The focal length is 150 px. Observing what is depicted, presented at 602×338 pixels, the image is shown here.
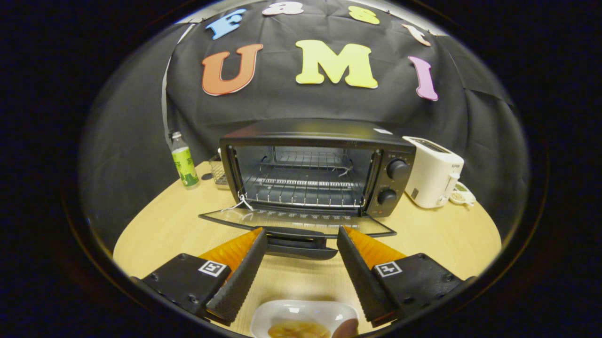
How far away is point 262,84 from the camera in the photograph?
0.49 meters

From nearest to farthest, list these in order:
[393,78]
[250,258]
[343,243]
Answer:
1. [250,258]
2. [343,243]
3. [393,78]

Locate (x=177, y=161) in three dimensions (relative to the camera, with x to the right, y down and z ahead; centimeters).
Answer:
(-37.8, -4.8, 33.9)

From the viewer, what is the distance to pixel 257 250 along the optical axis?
10.9 centimetres

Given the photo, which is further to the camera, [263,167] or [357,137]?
[263,167]

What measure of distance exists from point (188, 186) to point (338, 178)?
0.46 meters

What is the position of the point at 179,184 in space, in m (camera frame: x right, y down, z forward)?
(-0.474, 0.041, 0.438)

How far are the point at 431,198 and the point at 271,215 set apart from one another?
0.39 metres

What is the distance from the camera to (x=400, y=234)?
0.24m

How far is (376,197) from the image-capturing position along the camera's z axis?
0.812 feet

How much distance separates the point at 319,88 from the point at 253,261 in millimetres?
616

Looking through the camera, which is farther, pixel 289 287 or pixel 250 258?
pixel 289 287

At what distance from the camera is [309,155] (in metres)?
0.45

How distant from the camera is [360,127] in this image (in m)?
0.28

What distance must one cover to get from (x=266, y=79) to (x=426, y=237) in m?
0.76

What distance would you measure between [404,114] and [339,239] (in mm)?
669

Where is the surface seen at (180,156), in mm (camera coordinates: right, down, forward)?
(-362, -63, 338)

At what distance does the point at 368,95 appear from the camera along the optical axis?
0.50 m

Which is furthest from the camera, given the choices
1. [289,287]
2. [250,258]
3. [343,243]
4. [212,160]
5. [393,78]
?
[393,78]

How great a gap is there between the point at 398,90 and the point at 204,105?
0.85 m

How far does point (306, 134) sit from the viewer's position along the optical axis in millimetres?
220

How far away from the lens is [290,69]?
0.47 metres

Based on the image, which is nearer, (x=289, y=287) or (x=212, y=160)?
(x=289, y=287)
